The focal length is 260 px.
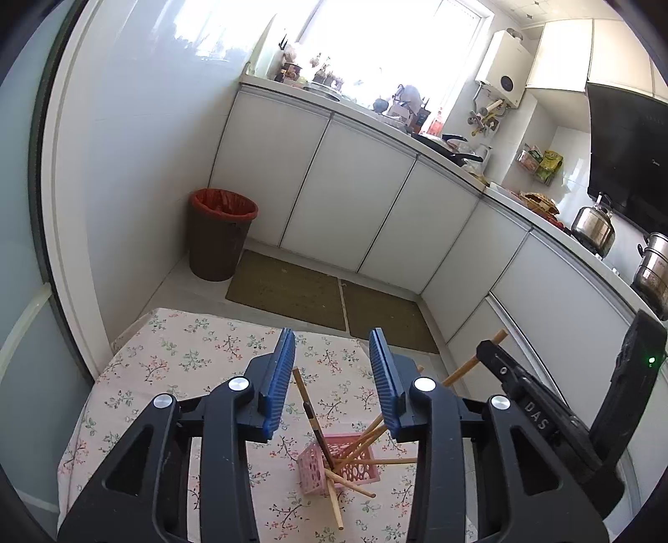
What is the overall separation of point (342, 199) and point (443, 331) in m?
0.76

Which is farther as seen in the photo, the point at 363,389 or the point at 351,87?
the point at 351,87

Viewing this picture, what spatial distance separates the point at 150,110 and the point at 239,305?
2.343 ft

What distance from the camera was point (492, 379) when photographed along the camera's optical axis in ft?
2.49

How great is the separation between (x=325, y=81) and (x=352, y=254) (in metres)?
1.07

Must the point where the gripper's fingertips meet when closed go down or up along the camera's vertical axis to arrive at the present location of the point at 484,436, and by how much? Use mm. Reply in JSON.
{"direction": "down", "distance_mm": 17}

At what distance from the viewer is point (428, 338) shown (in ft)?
3.96

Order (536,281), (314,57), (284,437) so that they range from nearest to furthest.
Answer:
1. (284,437)
2. (536,281)
3. (314,57)

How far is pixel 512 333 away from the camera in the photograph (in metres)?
0.74

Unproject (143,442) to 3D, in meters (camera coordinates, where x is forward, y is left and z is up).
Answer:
(0.047, 0.056, -0.050)

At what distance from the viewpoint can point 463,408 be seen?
69 millimetres

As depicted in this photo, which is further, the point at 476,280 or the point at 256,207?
the point at 476,280

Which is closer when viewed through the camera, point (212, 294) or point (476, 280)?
point (212, 294)

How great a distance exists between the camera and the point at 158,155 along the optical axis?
1.617 feet

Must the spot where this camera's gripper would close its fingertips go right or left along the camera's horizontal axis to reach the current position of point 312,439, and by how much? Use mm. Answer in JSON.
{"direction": "left", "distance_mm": 36}

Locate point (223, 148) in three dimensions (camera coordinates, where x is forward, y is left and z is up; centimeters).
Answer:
(90.7, 45.8, 51.6)

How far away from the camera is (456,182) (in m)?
1.04

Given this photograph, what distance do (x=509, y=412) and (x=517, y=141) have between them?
177.9 cm

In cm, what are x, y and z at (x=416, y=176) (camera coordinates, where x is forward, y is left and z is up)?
(102.9, -35.8, 42.0)

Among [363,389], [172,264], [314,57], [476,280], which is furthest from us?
[314,57]

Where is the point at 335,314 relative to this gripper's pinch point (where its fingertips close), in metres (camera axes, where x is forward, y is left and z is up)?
(0.957, -0.006, -0.142)

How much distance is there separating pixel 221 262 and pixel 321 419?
2.360 ft

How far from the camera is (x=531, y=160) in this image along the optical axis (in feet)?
3.59

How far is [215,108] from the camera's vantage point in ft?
2.25

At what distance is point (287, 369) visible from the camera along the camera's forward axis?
0.10 meters

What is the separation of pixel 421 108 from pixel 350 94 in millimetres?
454

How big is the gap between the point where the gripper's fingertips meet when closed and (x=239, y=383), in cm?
6.3
